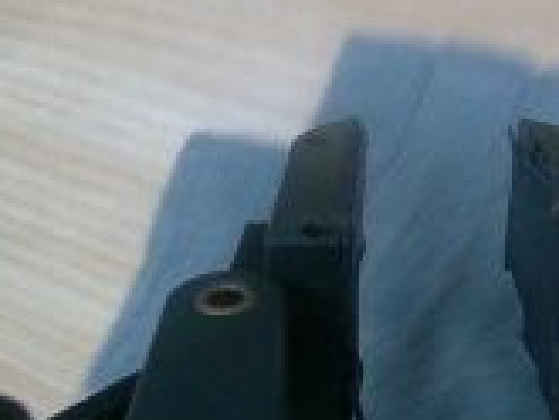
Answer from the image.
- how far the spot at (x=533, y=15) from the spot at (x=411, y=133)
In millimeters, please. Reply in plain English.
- ~50 millimeters
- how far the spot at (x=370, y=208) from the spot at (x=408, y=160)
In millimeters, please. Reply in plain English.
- ~15 millimeters
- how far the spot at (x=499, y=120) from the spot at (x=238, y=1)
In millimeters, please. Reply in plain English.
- ~92 millimeters
